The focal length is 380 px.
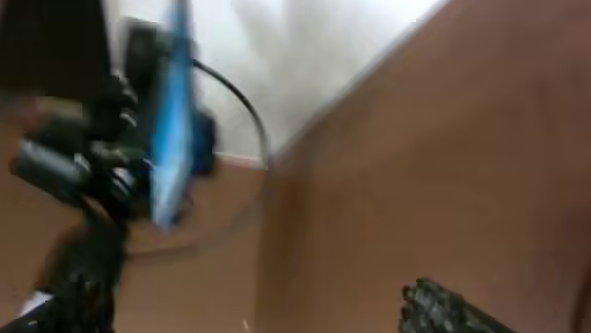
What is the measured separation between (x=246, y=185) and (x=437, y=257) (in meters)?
0.68

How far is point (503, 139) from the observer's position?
33.6cm

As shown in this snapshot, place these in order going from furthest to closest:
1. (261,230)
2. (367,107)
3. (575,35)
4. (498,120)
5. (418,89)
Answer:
(261,230) → (367,107) → (418,89) → (498,120) → (575,35)

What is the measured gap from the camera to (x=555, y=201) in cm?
28.7

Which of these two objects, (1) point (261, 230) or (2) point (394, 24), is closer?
(2) point (394, 24)

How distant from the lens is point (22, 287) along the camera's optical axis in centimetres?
73.5

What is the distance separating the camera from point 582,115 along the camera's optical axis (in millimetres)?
279

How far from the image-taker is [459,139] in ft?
1.26

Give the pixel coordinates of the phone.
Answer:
(173, 110)

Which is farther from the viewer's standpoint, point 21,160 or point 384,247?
point 384,247

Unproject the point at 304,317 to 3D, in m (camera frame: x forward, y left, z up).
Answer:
(0.653, -0.013, -0.257)

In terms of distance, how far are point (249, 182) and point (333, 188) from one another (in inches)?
16.90

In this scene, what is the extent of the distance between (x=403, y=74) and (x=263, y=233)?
0.59m

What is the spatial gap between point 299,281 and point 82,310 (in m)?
0.65

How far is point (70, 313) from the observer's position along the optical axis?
71 mm

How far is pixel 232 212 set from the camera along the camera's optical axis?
0.96m

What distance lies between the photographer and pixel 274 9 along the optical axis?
0.46 metres

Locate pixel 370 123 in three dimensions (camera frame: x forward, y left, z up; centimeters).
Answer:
(55.1, -10.6, 6.2)
